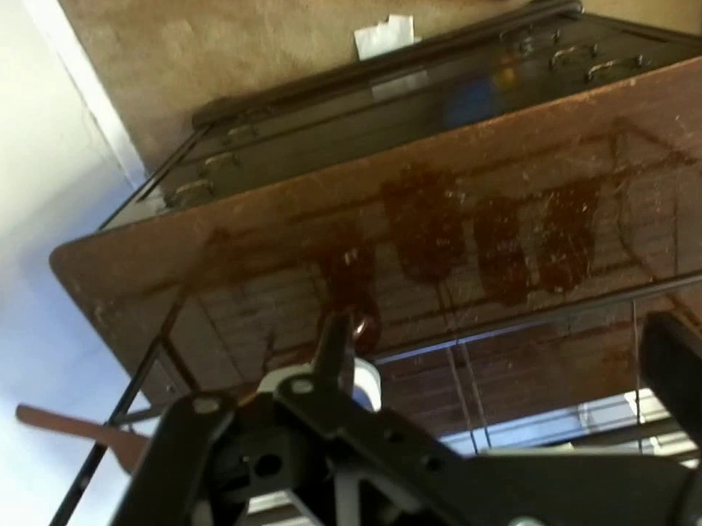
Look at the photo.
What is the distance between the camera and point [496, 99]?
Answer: 662 millimeters
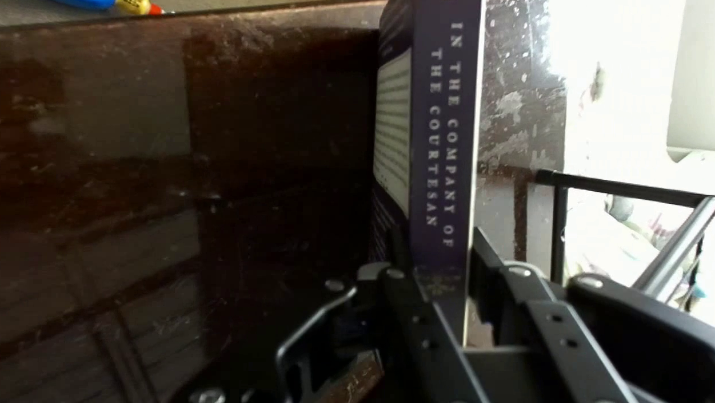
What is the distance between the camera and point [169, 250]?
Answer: 191 millimeters
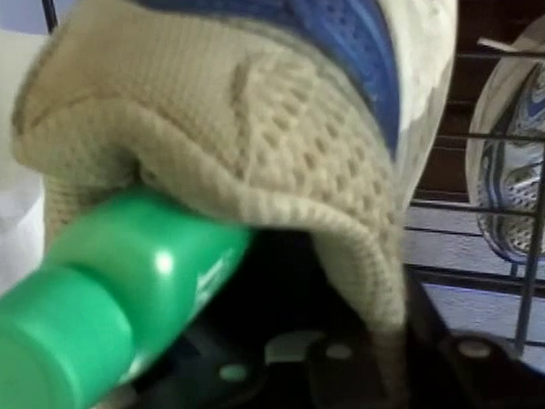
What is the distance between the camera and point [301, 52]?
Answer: 131 millimeters
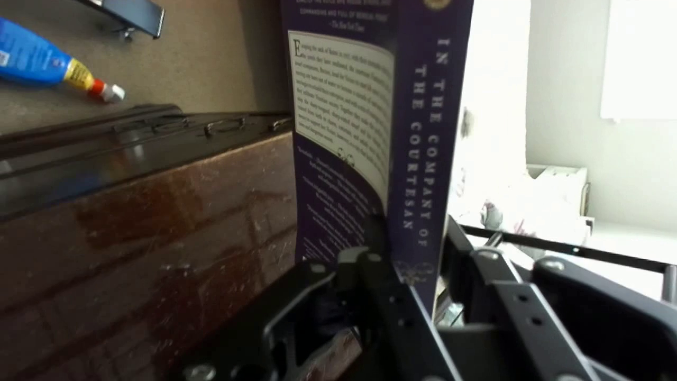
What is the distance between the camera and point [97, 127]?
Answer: 879 millimeters
